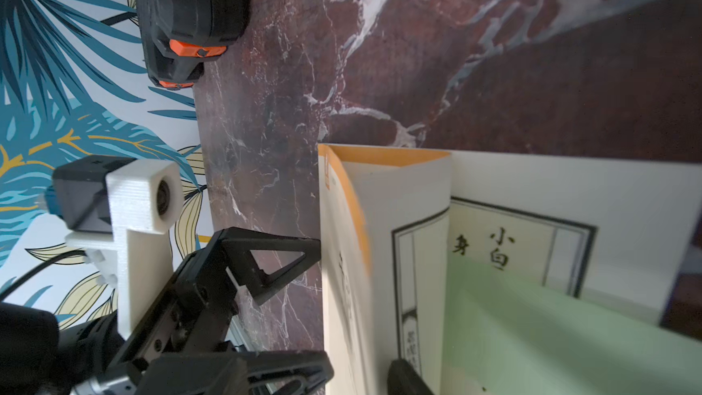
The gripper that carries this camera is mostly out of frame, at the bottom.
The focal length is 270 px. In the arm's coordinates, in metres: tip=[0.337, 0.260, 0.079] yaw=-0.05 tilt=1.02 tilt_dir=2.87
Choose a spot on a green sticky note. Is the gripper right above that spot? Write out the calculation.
Green sticky note: pixel (607, 380)
Where the gripper would land: (441, 308)
Error right in the image ≈ 0.055 m
Error up in the image ≈ 0.008 m, after correcting for the viewing angle (in raw pixels, the point is below the landing spot)
Image right, in the arm's axes = (cos(yaw), sin(yaw)) = (cos(-0.05), sin(-0.05)) = (0.999, -0.050)
Image up, in the arm's axes = (-sin(yaw), cos(yaw)) = (0.050, 0.999)
Move = error right × image right + error up × image up = 0.055 × (0.999, -0.050) + 0.008 × (0.050, 0.999) = (0.055, 0.005) m
Target = tip + move = (0.337, 0.260) + (0.055, 0.005) = (0.392, 0.265) m
Length of the move = √(0.055² + 0.005²) = 0.055 m
Lined up (within 0.02 m)? 0.055 ≥ 0.02, so no
